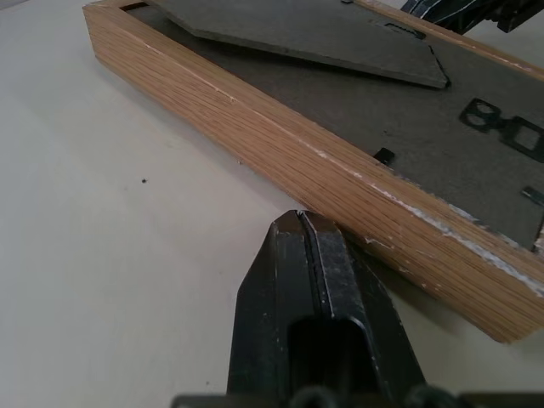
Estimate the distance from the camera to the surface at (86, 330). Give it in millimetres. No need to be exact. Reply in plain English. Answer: 82 millimetres or so.
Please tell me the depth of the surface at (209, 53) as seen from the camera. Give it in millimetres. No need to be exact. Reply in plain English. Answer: Looks like 112 millimetres.
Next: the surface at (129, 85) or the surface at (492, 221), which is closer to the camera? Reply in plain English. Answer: The surface at (492, 221) is closest.
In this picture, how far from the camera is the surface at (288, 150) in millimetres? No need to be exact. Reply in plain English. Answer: Approximately 92 millimetres.
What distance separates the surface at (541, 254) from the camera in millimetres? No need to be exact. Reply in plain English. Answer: I'd estimate 74 millimetres.
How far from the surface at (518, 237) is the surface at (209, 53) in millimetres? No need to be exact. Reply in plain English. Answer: Approximately 105 millimetres.
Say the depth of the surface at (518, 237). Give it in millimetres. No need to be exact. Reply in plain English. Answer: Approximately 81 millimetres.
